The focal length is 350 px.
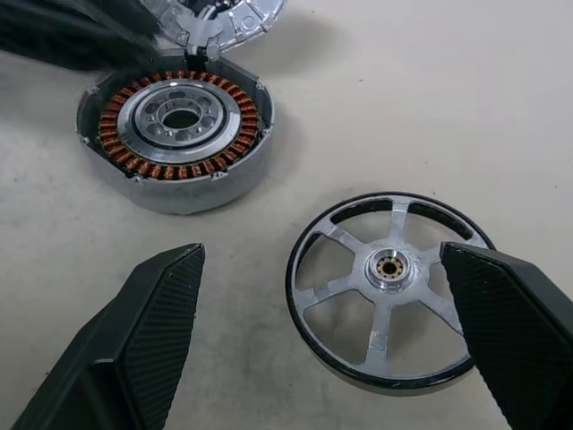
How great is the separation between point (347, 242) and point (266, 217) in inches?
1.84

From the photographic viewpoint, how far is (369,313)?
6.20 inches

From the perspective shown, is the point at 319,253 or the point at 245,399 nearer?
the point at 245,399

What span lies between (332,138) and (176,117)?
0.291 ft

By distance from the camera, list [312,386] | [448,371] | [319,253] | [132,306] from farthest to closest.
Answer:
[319,253]
[312,386]
[448,371]
[132,306]

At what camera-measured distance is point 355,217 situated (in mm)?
180

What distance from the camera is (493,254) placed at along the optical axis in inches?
3.31

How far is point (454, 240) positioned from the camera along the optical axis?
0.585 feet

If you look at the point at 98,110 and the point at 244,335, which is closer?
the point at 244,335

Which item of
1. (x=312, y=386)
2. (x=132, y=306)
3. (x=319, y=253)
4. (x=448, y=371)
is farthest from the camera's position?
(x=319, y=253)

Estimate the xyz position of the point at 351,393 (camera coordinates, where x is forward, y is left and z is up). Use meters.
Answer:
(0.140, -0.027, -0.070)

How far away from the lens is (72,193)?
0.176 metres

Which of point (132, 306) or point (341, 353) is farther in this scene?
point (341, 353)

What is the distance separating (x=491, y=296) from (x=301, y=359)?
0.285 feet

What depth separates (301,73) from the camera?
23.9 centimetres

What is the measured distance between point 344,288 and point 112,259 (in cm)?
10.3

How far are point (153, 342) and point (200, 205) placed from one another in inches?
4.10

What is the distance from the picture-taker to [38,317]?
0.472ft

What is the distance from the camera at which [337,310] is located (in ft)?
0.514

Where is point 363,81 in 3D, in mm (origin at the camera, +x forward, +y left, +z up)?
(240, -54, 90)

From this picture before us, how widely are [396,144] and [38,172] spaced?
0.196 meters

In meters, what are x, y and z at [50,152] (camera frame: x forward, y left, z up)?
(0.188, 0.124, 0.034)

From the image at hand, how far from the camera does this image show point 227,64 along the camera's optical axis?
0.645 ft
